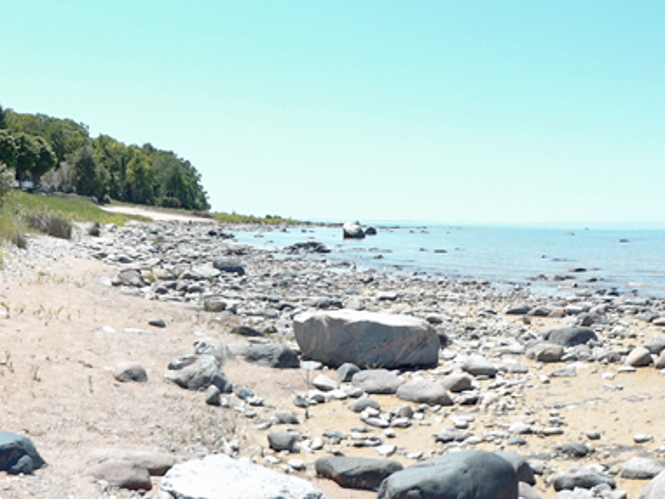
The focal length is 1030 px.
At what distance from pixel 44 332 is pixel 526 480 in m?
5.09

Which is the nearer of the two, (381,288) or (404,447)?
(404,447)

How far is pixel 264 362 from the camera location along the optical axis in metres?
9.87

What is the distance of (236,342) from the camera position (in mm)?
10970

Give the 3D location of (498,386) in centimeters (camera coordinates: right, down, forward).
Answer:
(133, 119, 969)

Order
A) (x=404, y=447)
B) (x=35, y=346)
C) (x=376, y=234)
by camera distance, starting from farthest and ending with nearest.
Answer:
(x=376, y=234)
(x=35, y=346)
(x=404, y=447)

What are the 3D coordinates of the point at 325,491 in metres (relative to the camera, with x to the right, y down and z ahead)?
(-0.07, 1.35, 5.96)

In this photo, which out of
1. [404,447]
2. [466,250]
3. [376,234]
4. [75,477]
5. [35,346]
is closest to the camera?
[75,477]

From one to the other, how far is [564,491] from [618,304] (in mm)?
12727

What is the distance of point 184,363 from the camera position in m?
9.12

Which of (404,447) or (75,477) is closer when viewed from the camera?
(75,477)

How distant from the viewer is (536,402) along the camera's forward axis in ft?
30.0

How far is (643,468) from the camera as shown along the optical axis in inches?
273

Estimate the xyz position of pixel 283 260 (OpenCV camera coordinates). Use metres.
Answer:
(-1.43, 0.32, 29.01)

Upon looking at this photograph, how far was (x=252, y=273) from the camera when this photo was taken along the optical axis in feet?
74.3

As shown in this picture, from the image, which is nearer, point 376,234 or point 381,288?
point 381,288

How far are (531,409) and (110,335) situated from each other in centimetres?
401

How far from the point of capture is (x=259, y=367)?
9.77m

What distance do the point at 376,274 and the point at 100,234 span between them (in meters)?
12.6

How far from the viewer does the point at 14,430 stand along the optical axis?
21.0 ft

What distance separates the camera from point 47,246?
21289 millimetres

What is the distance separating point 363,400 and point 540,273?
20279mm

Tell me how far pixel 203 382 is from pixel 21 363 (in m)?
1.49
